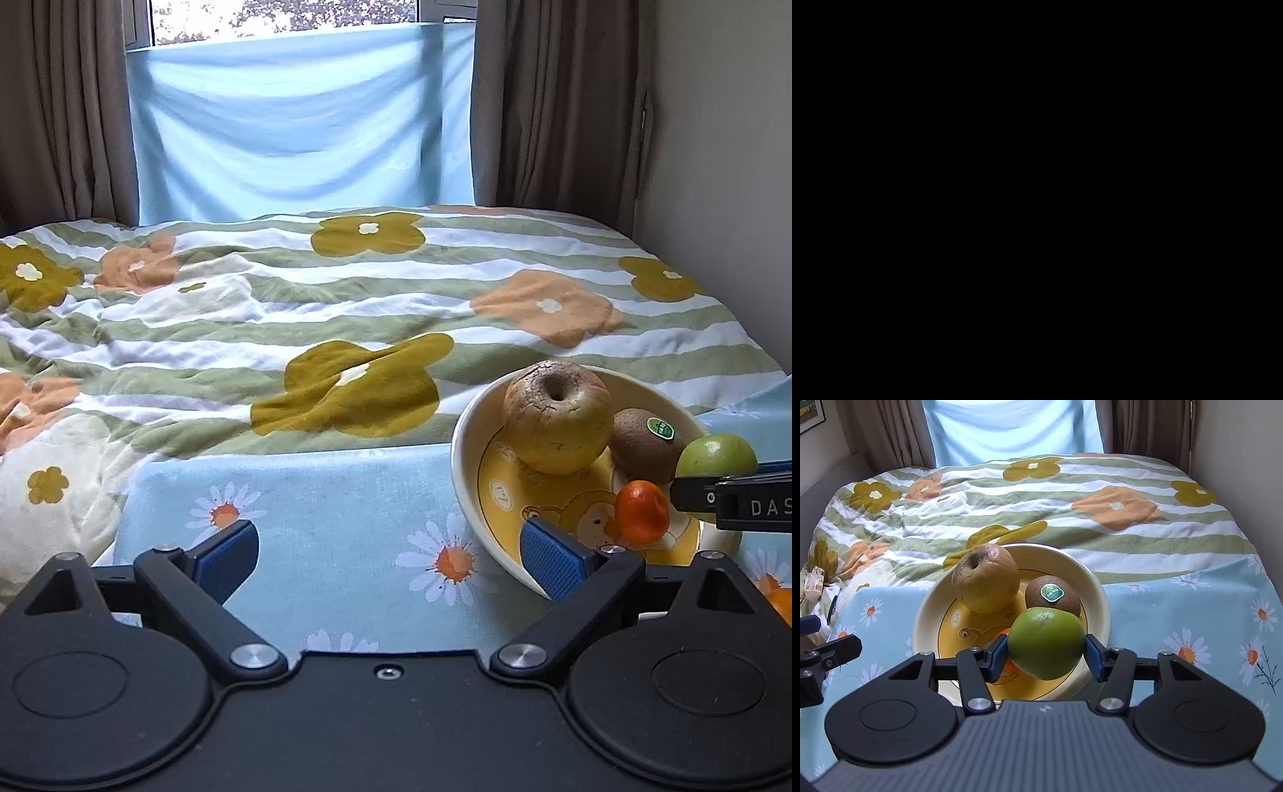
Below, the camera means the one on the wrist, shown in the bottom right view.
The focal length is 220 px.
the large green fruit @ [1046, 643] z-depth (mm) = 118
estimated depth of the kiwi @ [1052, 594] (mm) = 207
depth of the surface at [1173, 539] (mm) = 550
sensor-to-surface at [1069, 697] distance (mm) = 154
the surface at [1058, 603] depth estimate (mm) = 203
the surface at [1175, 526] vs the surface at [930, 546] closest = surface at [1175, 526]
